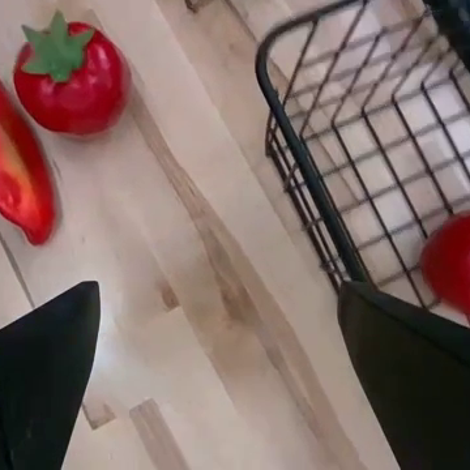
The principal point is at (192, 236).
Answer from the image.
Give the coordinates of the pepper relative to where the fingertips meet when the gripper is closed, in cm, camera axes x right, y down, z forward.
-12.6, -7.0, 15.3
